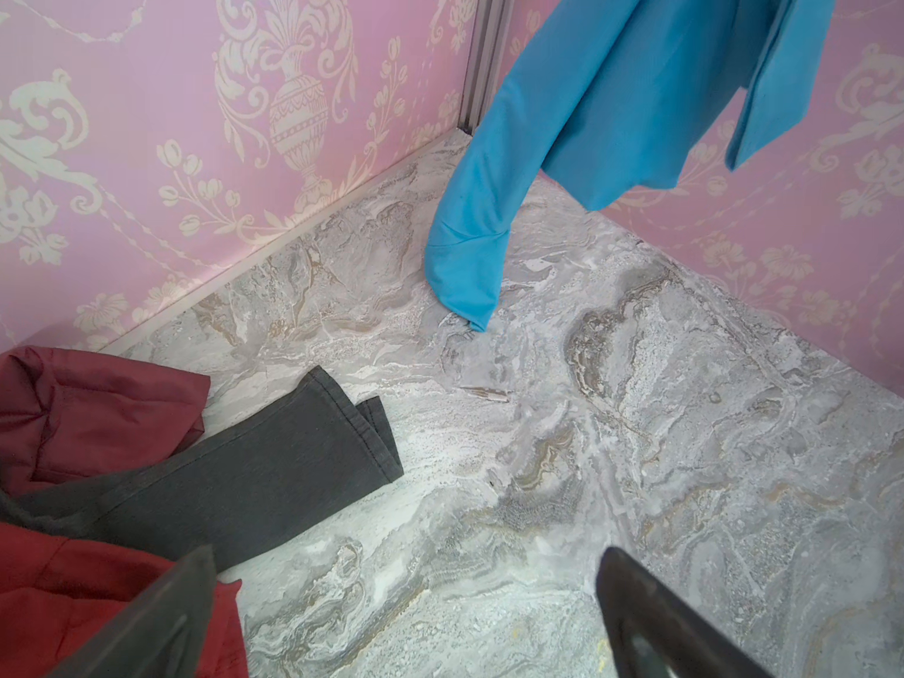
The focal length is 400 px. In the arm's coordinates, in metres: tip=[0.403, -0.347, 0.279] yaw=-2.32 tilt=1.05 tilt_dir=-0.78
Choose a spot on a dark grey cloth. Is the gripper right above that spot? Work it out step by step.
Dark grey cloth: at (282, 469)
Where the gripper would land: (387, 608)
Error right in the picture ≈ -0.095 m
Error up in the picture ≈ 0.099 m
Picture right, in the arm's axes = (cos(yaw), sin(yaw)) = (cos(-2.32), sin(-2.32)) = (-0.681, -0.732)
Picture up, in the arm's axes = (-sin(yaw), cos(yaw)) = (0.732, -0.681)
Move = error right × picture right + error up × picture up = -0.095 × (-0.681, -0.732) + 0.099 × (0.732, -0.681) = (0.137, 0.002) m
Goal = tip + move = (0.403, -0.347) + (0.137, 0.002) = (0.540, -0.345) m
Length of the move = √(0.137² + 0.002²) = 0.137 m
Lined up (within 0.02 m)? 0.137 ≥ 0.02, so no
